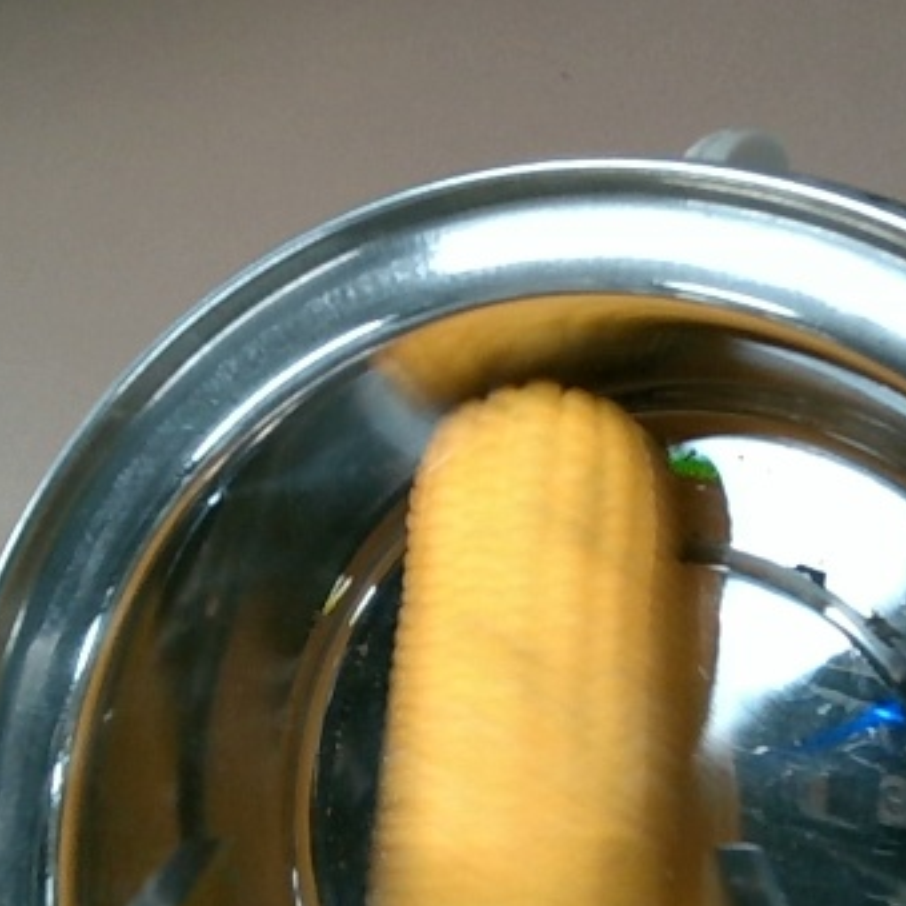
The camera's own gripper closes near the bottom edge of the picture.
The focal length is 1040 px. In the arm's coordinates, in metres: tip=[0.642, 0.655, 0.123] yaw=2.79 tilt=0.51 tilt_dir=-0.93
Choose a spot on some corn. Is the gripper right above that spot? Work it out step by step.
Corn: at (539, 723)
Going straight down, the gripper lands at: (517, 872)
Offset right in the image ~ 0.004 m
Offset up in the image ~ 0.025 m
Image right, in the arm's axes = (cos(yaw), sin(yaw)) = (cos(2.79), sin(2.79)) = (-0.939, 0.344)
Image up, in the arm's axes = (-sin(yaw), cos(yaw)) = (-0.344, -0.939)
Move = offset right * image right + offset up * image up = 0.004 * (-0.939, 0.344) + 0.025 * (-0.344, -0.939) = (-0.012, -0.022) m
Target = tip + move = (0.642, 0.655) + (-0.012, -0.022) = (0.630, 0.633) m
Distance to move = sqrt((-0.012)**2 + (-0.022)**2) = 0.025 m
Lined up (within 0.02 m)? 0.025 >= 0.02, so no
